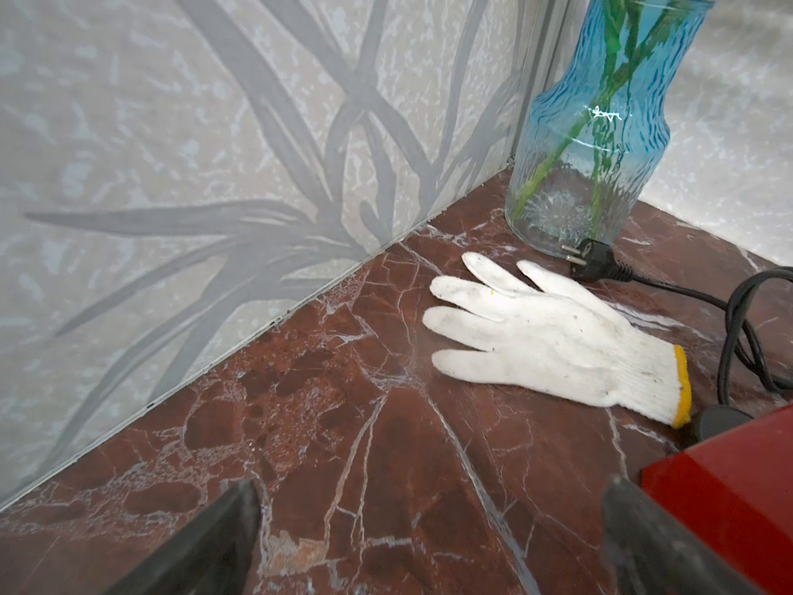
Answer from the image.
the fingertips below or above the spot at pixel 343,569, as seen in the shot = above
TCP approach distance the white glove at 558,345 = 0.169 meters
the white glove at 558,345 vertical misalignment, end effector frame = down 0.065 meters
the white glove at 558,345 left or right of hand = right
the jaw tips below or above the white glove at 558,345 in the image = below
